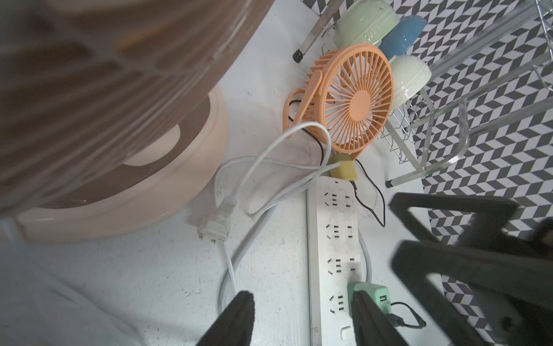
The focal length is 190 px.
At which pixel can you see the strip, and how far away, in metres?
(335, 239), 0.277 metres

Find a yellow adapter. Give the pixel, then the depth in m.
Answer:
(343,169), 0.322 m

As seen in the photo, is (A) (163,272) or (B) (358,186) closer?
(A) (163,272)

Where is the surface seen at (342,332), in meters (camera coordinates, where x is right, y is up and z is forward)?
(0.077, -0.185, 0.244)

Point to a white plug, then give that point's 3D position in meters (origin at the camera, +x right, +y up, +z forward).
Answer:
[214, 229], at (-0.073, -0.055, 0.211)

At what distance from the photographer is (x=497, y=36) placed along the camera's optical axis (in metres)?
0.51

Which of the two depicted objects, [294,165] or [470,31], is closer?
[294,165]

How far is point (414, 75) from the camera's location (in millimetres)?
324

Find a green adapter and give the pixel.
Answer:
(371, 292)

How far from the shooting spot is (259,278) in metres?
0.23

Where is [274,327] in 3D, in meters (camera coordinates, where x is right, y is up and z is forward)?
(-0.008, -0.168, 0.227)

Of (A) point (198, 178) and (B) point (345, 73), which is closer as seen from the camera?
(A) point (198, 178)

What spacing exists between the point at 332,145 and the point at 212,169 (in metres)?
0.18

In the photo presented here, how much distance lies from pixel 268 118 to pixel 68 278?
0.869 ft

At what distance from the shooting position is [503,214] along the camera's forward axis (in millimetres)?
139

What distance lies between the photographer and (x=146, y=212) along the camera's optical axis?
0.17m

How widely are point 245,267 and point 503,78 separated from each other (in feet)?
2.55

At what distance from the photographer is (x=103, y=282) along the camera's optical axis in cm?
15.5

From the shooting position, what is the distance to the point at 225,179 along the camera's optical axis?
238 mm

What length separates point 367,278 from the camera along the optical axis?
34.8 cm

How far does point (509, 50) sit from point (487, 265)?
76.9 cm
